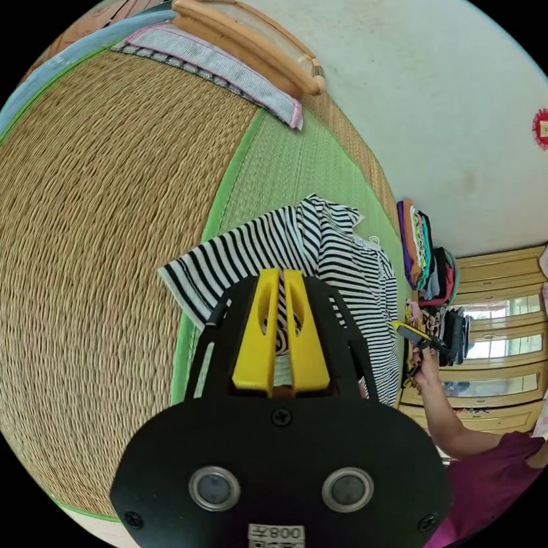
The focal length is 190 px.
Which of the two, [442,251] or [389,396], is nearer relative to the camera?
[389,396]

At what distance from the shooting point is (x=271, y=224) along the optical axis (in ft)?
0.837

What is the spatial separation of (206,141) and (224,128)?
0.048 meters

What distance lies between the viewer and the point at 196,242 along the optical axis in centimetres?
18.9

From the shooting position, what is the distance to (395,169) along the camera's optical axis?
0.885 metres

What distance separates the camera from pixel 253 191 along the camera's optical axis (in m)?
0.249

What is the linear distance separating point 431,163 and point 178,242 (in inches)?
52.08

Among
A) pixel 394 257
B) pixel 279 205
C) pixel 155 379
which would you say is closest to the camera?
pixel 155 379

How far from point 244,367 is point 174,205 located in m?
0.181

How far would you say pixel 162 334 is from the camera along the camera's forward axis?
153 mm

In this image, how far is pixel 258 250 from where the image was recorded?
0.765ft

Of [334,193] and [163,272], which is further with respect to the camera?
[334,193]

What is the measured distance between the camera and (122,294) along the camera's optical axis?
133 mm

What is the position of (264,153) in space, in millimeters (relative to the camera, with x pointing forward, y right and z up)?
(272, -18, 202)

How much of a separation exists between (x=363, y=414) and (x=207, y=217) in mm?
218

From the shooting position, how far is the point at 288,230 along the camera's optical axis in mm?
275

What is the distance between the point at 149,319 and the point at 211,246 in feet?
0.317

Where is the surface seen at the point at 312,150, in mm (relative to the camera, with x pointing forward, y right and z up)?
(385, 90, 299)

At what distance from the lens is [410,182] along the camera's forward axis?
3.071 ft

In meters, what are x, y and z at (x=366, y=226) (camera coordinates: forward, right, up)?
(0.557, 0.306, 0.160)

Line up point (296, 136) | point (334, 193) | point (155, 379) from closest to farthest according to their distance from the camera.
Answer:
1. point (155, 379)
2. point (296, 136)
3. point (334, 193)

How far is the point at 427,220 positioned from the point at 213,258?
1.424m
